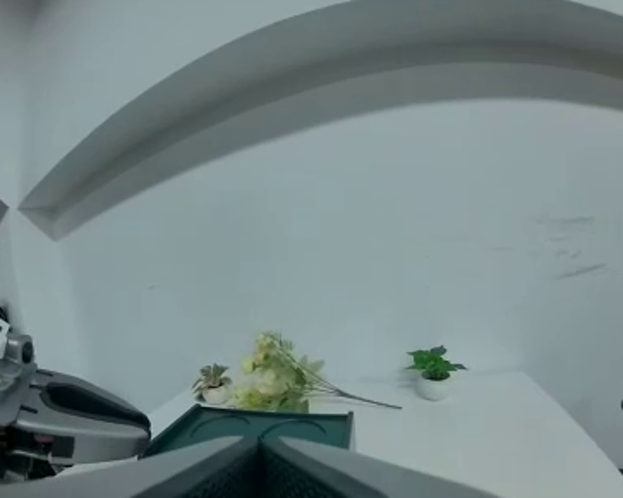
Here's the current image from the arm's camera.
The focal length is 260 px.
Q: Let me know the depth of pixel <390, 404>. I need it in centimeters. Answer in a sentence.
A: Seen from the camera, pixel <390, 404> lies at a depth of 41.3 cm.
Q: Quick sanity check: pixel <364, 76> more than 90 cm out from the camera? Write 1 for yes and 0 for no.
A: 0
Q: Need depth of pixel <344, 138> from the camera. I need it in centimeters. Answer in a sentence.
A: In camera coordinates, pixel <344, 138> has a depth of 54.5 cm.
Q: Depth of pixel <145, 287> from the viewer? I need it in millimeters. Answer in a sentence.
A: The camera is separated from pixel <145, 287> by 659 mm.
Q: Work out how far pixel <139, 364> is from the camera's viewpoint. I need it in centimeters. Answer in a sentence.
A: Pixel <139, 364> is at a depth of 66.6 cm.
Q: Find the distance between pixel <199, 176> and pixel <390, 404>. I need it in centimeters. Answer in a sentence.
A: The actual distance between pixel <199, 176> and pixel <390, 404> is close to 66.0 cm.
